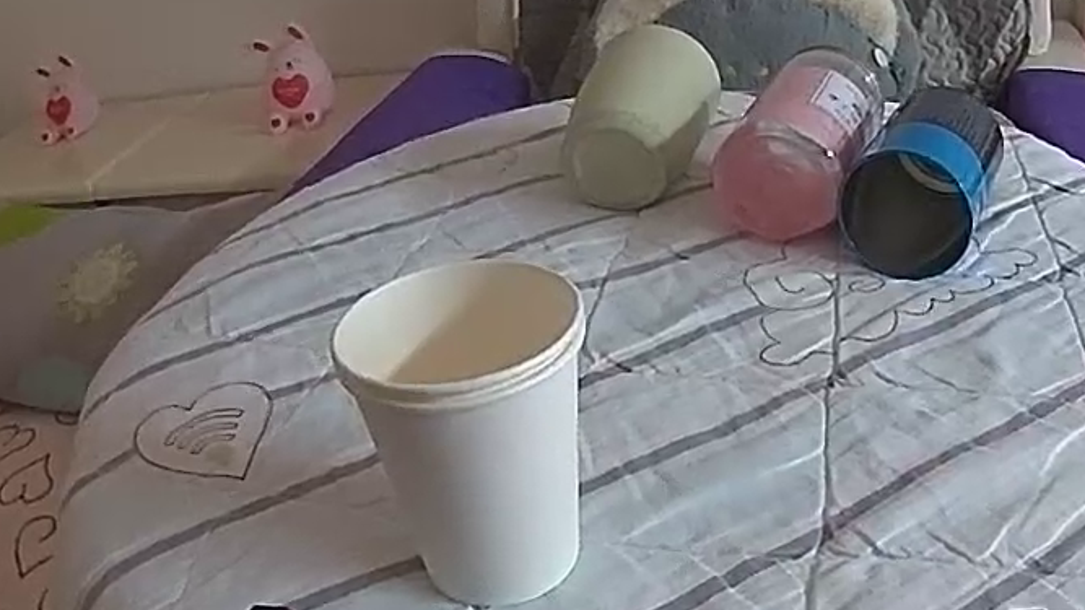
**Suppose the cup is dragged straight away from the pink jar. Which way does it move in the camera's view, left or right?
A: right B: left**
B

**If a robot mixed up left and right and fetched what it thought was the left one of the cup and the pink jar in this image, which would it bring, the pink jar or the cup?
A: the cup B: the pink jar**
B

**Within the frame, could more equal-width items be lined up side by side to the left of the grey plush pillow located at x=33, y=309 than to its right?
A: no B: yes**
A

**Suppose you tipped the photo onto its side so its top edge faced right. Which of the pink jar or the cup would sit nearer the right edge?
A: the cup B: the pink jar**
B

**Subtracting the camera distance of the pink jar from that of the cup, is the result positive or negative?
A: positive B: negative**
B

